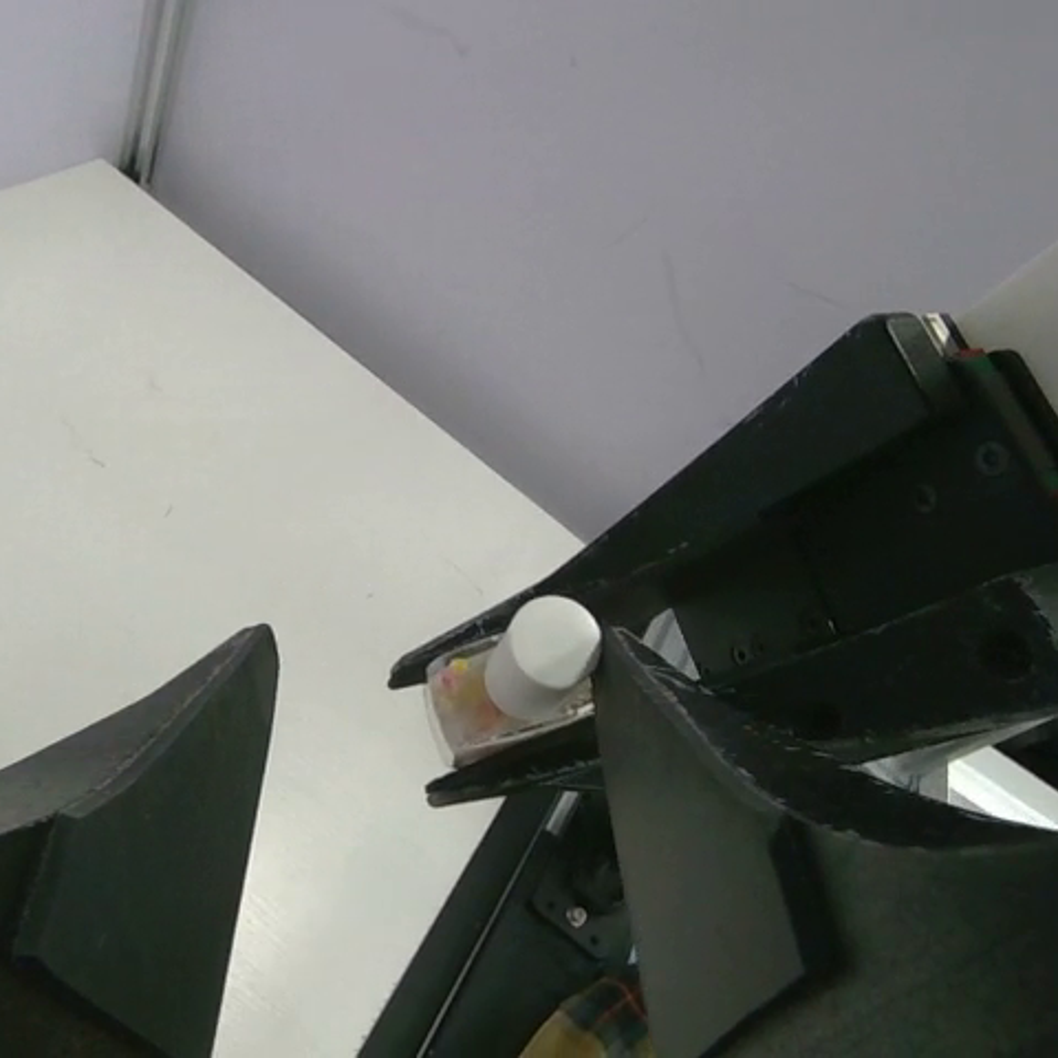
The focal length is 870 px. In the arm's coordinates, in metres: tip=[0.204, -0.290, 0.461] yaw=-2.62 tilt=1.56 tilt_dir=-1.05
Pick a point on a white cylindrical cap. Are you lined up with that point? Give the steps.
White cylindrical cap: pixel (545, 653)
Spot straight below the gripper: (110, 1039)
Error right in the image ≈ 0.019 m
Error up in the image ≈ -0.001 m
Image right, in the arm's axes = (cos(yaw), sin(yaw)) = (cos(-2.62), sin(-2.62)) = (-0.867, -0.498)
Image up, in the arm's axes = (-sin(yaw), cos(yaw)) = (0.498, -0.867)
Move = error right × image right + error up × image up = 0.019 × (-0.867, -0.498) + (-0.001) × (0.498, -0.867) = (-0.017, -0.009) m
New position = tip + move = (0.204, -0.290) + (-0.017, -0.009) = (0.187, -0.299) m
Distance to move = √((-0.017)² + (-0.009)²) = 0.019 m
Lined up (within 0.02 m)? 0.019 < 0.02, so yes
